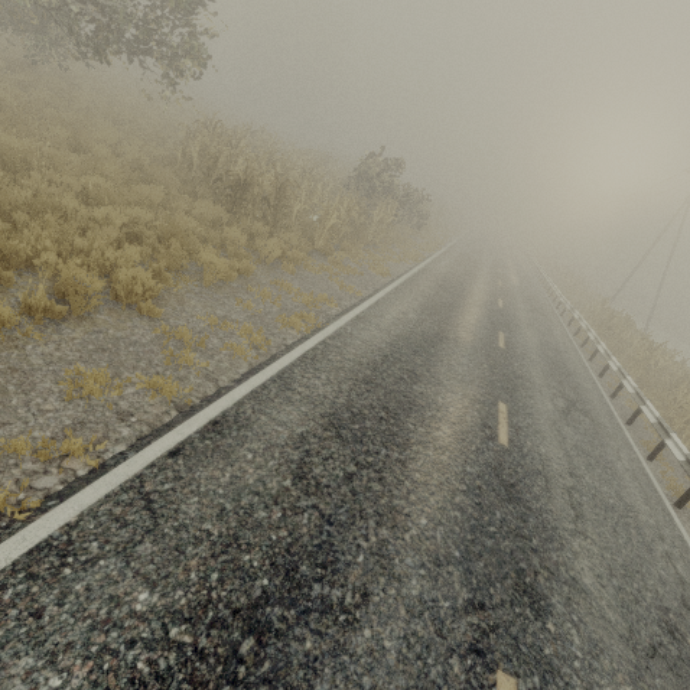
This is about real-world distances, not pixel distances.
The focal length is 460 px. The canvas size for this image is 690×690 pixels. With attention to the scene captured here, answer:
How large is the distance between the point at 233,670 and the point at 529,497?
4645 millimetres

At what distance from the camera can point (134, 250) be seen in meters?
7.18

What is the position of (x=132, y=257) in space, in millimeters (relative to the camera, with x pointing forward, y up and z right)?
(7230, 1289, -3164)

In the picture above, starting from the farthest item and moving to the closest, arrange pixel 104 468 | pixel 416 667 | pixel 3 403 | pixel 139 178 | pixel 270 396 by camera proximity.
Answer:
pixel 139 178 > pixel 270 396 > pixel 3 403 > pixel 104 468 > pixel 416 667

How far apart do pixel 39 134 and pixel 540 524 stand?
14295mm

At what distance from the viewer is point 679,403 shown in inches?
563

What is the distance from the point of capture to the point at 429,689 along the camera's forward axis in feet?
10.7

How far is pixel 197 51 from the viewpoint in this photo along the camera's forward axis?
49.1 ft

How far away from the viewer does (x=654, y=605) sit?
207 inches

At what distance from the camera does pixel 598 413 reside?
1137cm

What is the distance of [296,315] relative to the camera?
9.15 metres

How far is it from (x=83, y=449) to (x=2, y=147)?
317 inches

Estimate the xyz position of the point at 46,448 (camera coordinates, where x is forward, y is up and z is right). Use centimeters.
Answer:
(420, -92, -259)

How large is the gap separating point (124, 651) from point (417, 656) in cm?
208

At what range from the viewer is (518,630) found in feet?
13.3

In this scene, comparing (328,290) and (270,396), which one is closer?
(270,396)

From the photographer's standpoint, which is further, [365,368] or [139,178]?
[139,178]

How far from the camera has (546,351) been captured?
1481 centimetres

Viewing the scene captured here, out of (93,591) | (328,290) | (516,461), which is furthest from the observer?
(328,290)

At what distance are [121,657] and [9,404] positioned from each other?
275cm

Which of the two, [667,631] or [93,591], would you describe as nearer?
[93,591]

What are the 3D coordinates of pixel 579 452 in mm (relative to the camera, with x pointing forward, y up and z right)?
(8451, -2065, 4494)

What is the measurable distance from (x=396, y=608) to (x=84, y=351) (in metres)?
4.44
